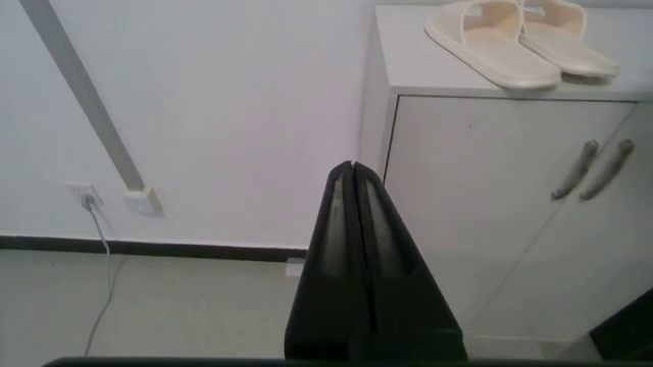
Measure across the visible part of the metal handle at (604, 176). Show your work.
Physical size ≈ 7.4 cm
Edge pixels: (587, 200), (631, 141)
Apparent size = √((631 − 587)² + (200 − 141)²) = 74 px
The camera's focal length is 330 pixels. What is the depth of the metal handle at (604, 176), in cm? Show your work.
Depth = focal length × physical size ÷ apparent size = 330 × 7.4 ÷ 74 = 33.0 cm
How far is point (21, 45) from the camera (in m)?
0.495
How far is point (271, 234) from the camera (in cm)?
78.1
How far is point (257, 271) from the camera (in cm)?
82.5
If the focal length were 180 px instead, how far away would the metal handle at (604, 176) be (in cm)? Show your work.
Depth = focal length × physical size ÷ apparent size = 180 × 7.4 ÷ 74 = 18.0 cm
